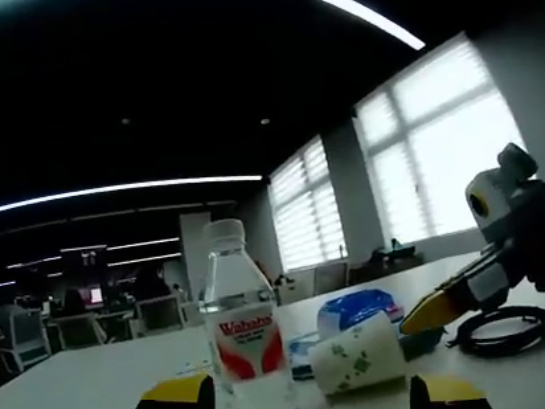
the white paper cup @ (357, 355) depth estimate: 0.22 m
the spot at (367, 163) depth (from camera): 3.47 m
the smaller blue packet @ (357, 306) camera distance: 0.47 m
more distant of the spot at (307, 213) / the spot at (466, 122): The spot at (307, 213)
